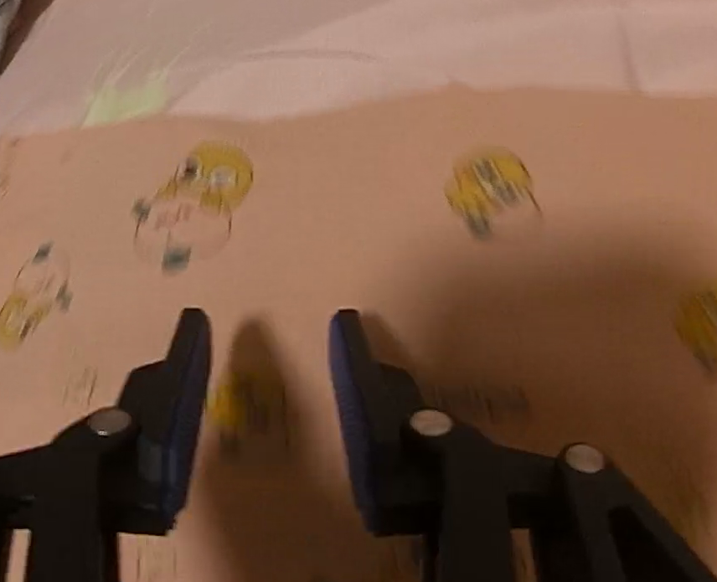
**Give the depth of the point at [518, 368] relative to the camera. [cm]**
11.3

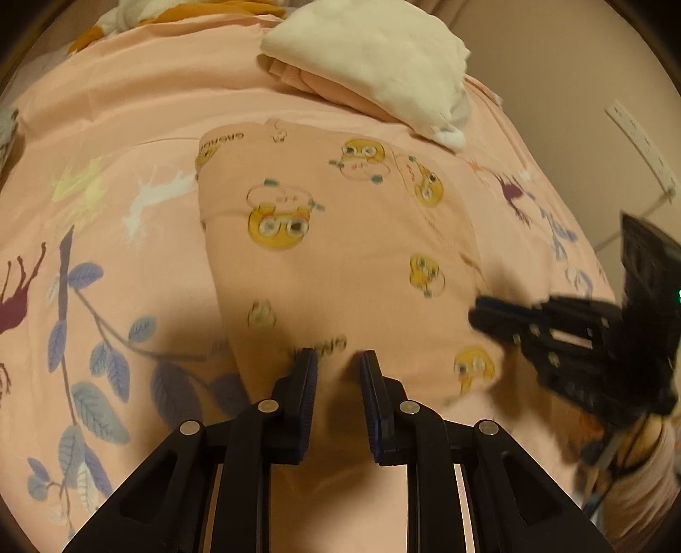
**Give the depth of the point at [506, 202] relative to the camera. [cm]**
27.6

